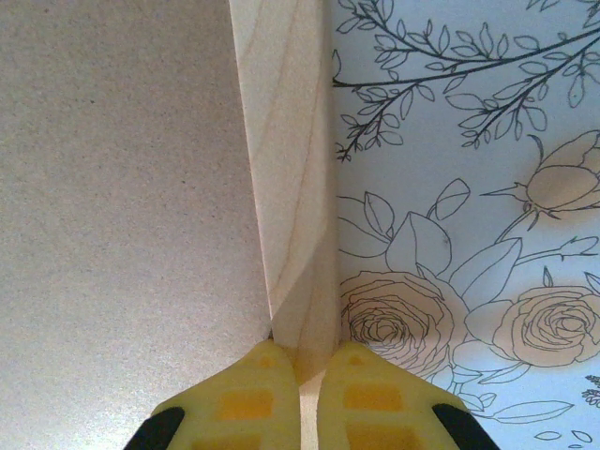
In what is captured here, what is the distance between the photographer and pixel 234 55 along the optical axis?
0.246 ft

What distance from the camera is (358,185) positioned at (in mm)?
83

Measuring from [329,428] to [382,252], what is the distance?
4.3cm

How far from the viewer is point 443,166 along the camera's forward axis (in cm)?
7.8

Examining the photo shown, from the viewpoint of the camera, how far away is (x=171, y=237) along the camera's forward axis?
9.5 centimetres

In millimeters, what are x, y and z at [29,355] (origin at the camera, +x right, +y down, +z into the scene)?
(-92, 44, 122)

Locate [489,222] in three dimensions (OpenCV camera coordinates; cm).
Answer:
(4.2, 0.0, 8.2)

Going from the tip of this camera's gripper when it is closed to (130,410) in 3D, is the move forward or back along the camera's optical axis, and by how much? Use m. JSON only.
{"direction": "forward", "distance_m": 0.033}

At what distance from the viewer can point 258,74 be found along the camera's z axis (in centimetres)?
7.4

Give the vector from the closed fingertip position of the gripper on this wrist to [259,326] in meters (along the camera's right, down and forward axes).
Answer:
(-0.013, -0.007, 0.010)

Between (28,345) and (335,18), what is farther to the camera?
(28,345)

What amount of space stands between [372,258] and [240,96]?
4.9cm

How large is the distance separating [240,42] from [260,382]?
0.07m

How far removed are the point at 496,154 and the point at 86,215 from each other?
0.329 ft

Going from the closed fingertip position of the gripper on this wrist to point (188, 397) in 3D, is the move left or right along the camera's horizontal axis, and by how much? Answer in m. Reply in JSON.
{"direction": "left", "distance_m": 0.022}

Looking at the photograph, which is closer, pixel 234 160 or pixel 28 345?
pixel 234 160

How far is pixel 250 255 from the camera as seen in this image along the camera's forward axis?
94 mm

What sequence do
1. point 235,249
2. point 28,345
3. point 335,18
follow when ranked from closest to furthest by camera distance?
point 335,18 → point 235,249 → point 28,345

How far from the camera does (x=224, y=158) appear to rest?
0.08 meters

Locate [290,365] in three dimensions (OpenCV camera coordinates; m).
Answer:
(-0.003, 0.030, 0.079)

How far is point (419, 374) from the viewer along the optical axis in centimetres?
10.4

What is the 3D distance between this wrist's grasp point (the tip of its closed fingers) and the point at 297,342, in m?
0.006

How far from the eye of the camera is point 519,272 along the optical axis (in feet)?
0.28

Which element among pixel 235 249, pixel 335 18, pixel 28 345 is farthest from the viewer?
pixel 28 345

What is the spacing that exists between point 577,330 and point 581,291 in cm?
1.2

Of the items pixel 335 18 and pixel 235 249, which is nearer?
pixel 335 18
